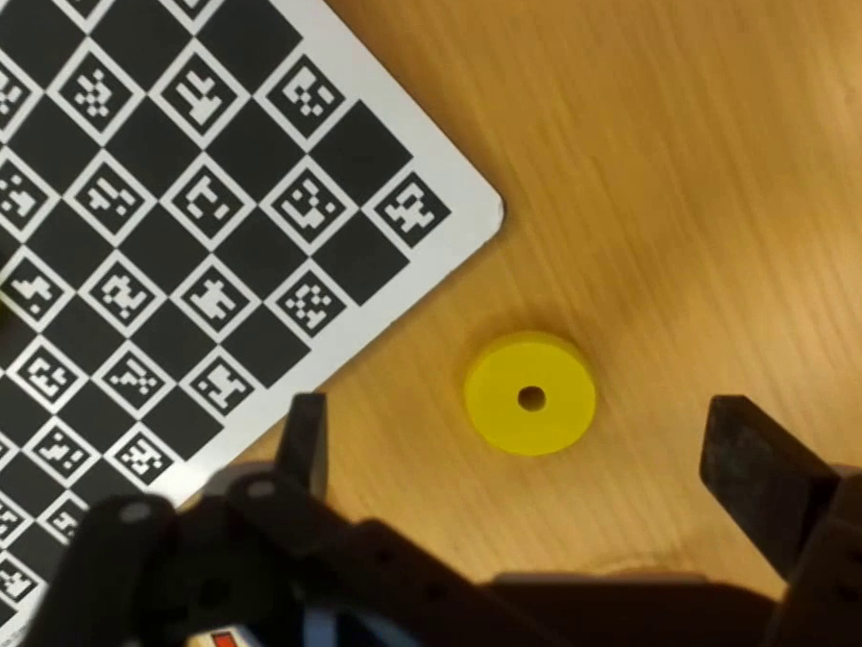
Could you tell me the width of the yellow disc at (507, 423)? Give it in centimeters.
The yellow disc at (507, 423): about 3.7 cm.

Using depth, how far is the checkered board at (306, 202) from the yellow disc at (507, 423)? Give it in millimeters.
Straight line: 83 mm.

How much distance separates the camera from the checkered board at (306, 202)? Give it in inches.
About 7.5 in from the camera.

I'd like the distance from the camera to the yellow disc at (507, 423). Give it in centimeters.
Depth: 20.0 cm.

